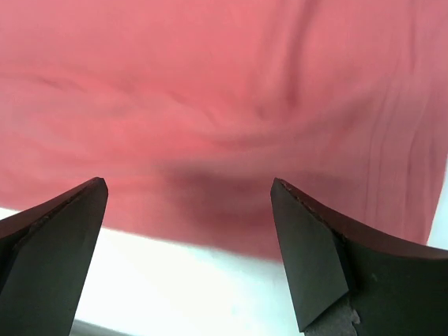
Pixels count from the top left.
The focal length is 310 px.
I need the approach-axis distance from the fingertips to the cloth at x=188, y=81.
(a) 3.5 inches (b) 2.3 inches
a
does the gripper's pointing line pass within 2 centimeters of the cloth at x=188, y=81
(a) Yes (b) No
a
